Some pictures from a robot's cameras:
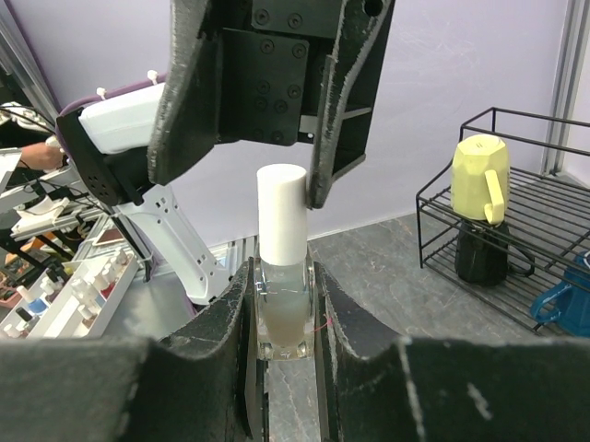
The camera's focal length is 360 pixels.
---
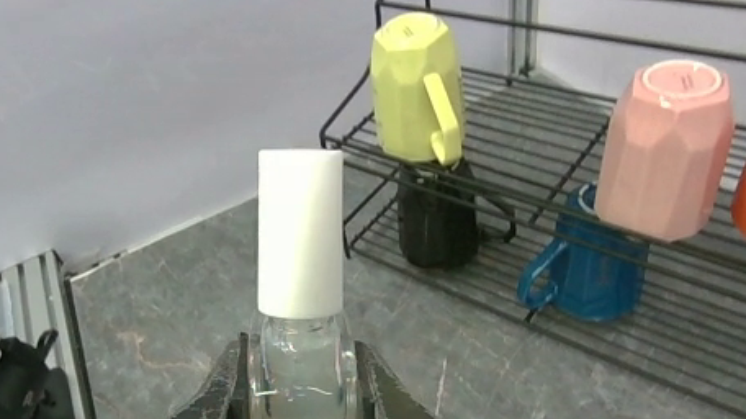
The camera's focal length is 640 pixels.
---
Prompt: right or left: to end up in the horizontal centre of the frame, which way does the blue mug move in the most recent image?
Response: left

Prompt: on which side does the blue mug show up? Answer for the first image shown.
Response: right

